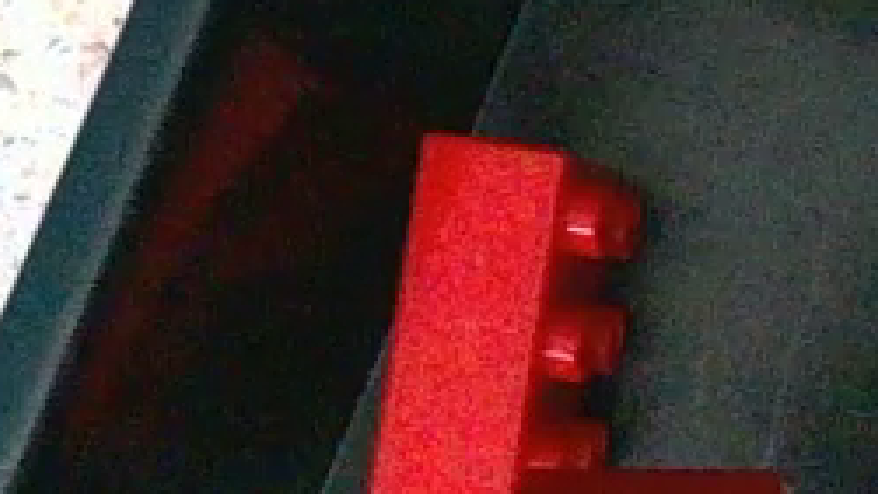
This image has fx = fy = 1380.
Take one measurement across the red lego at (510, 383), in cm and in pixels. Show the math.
Real size ~ 2.6 cm
Opposite edges: (391, 365), (578, 394)
Size in pixels = sqrt((578 - 391)**2 + (394 - 365)**2) = 189 px
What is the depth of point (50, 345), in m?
0.14
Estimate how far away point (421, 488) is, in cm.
17.0
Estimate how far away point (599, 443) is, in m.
0.18
